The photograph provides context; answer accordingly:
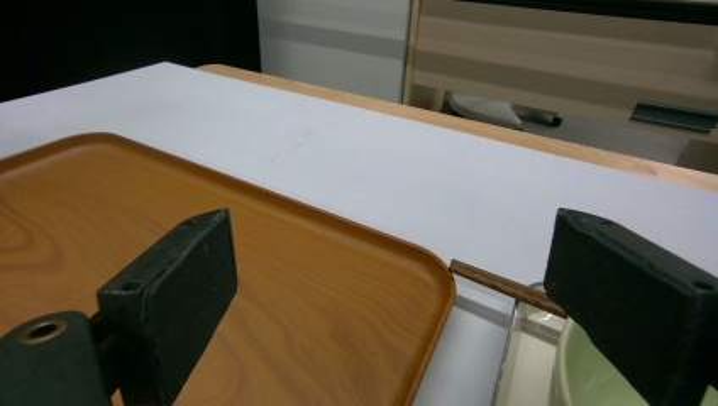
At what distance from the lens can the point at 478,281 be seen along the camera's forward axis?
0.709 feet

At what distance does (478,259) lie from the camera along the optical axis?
25.0 cm

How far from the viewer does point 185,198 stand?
291 millimetres

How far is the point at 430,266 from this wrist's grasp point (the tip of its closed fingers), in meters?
0.130

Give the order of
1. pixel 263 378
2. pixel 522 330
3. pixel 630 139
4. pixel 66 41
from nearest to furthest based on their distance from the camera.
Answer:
pixel 263 378
pixel 522 330
pixel 66 41
pixel 630 139

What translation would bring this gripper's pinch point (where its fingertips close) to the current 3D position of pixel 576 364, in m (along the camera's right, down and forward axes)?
(0.065, 0.048, 0.011)

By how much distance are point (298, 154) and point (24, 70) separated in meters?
0.999

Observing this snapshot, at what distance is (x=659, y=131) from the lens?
45.35 inches

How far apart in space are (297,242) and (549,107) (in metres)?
1.295

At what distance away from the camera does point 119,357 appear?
0.201 feet

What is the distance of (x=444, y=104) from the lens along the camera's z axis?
1.978m

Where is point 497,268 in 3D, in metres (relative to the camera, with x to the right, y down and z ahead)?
(0.092, 0.044, 0.243)

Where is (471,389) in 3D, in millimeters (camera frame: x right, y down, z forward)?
(55, 90, 176)

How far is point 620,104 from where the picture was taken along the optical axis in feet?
3.830

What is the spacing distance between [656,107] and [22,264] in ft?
4.859

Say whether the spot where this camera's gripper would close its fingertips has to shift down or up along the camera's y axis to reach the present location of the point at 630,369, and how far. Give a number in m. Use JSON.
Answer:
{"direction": "down", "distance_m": 0.027}

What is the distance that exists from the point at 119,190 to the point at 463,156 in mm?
312

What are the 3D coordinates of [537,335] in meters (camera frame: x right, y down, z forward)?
(0.099, 0.074, 0.201)

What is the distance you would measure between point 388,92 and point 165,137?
1.227 meters

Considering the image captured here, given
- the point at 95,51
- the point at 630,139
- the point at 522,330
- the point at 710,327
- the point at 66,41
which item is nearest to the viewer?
the point at 710,327

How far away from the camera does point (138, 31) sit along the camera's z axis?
1.131 m

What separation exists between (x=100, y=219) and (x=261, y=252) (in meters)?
0.128

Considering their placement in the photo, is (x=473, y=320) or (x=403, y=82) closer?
(x=473, y=320)

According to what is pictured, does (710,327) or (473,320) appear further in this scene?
(473,320)

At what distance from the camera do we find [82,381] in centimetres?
4.8

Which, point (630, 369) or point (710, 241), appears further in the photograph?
point (710, 241)

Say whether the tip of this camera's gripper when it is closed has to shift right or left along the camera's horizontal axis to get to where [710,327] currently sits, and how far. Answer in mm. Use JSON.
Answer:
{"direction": "right", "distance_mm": 49}
